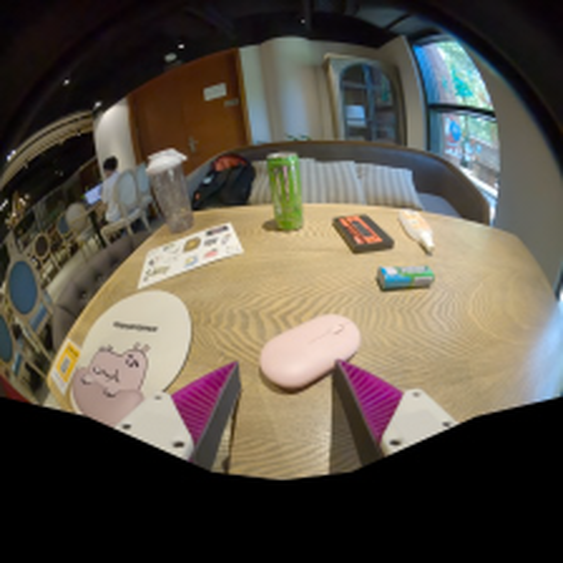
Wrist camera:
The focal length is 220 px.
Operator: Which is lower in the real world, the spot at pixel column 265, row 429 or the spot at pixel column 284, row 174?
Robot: spot at pixel column 265, row 429
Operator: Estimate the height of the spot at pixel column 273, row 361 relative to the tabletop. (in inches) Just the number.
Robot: 0.8
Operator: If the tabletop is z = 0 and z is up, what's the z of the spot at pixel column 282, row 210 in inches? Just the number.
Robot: 1.8
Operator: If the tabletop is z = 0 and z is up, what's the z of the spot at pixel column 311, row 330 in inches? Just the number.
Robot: 0.8
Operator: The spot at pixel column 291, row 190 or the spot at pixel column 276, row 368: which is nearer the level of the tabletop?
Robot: spot at pixel column 276, row 368
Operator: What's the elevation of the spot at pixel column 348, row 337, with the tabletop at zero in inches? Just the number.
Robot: 0.7
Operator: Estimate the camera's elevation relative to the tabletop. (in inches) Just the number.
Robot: 7.8
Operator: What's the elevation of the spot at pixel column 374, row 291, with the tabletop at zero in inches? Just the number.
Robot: 0.0
